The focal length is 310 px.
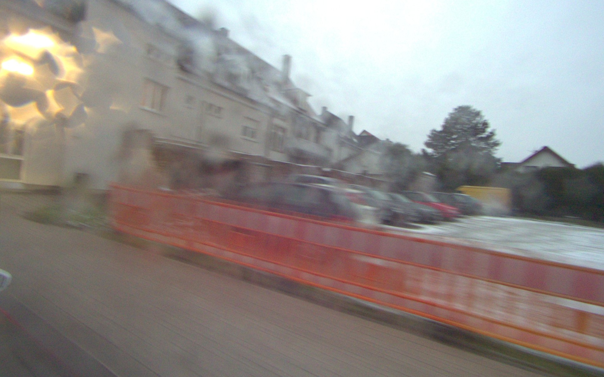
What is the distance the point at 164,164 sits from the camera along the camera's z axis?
8.55 m

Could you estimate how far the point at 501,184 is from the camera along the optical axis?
89.1 feet

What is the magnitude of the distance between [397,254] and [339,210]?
7.67 ft

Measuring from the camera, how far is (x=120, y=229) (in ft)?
20.6

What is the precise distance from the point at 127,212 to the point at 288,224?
3514 mm

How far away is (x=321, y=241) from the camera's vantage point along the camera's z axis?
438 cm

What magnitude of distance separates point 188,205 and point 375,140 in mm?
46483

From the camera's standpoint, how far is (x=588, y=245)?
41.0 feet

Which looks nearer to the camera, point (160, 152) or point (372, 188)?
point (160, 152)

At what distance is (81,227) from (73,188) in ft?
23.4

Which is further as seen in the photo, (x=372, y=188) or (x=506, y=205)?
(x=506, y=205)

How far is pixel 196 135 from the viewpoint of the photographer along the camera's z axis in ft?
57.5

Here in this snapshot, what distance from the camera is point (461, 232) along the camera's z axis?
43.2ft

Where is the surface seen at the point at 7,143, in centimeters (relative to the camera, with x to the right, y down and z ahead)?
(-1094, -189, 1146)

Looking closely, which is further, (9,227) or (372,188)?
(372,188)

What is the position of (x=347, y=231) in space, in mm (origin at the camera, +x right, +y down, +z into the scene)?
(604, 449, 4223)

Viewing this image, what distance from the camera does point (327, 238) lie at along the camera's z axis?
434 cm

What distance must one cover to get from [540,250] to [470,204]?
11363 millimetres

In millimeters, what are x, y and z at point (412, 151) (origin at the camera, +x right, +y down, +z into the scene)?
(8390, -3368, 23768)

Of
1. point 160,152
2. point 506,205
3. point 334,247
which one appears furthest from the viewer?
point 506,205

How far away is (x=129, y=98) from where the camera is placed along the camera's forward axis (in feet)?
46.2

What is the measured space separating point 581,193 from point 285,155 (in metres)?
23.0

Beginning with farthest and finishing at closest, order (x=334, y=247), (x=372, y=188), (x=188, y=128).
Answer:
(x=372, y=188)
(x=188, y=128)
(x=334, y=247)
